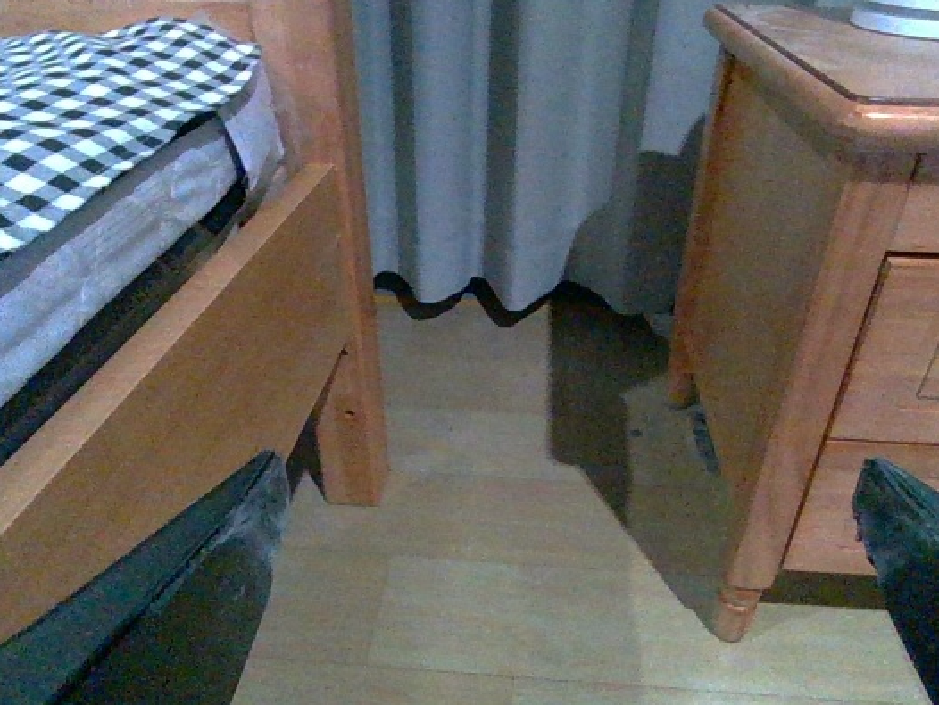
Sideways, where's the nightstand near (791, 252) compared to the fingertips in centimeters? 18.8 cm to the right
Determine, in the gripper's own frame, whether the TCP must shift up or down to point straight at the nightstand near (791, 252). down
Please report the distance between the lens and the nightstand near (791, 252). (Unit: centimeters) ~48.5 cm
